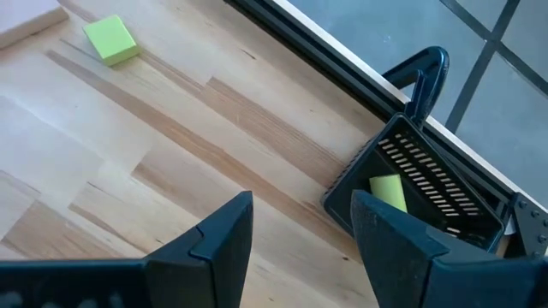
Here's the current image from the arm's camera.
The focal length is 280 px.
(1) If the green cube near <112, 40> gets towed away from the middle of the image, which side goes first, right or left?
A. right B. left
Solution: B.
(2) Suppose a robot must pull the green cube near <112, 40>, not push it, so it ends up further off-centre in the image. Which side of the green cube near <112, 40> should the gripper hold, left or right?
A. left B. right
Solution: A.
